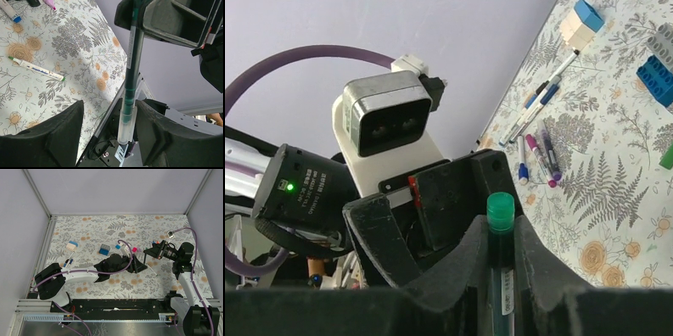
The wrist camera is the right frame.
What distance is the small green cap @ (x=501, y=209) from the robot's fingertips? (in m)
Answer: 0.020 meters
